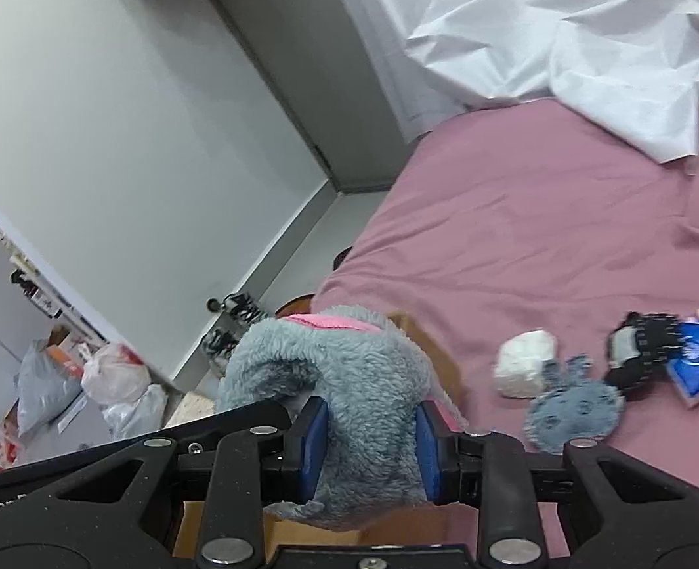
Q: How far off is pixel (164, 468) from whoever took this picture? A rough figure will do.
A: 8 cm
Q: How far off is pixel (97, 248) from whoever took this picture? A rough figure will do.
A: 123 cm
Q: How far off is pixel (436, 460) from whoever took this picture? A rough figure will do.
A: 10 cm
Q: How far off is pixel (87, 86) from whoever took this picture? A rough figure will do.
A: 115 cm
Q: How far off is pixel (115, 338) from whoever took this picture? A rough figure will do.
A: 137 cm
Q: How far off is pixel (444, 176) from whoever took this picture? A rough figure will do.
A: 59 cm
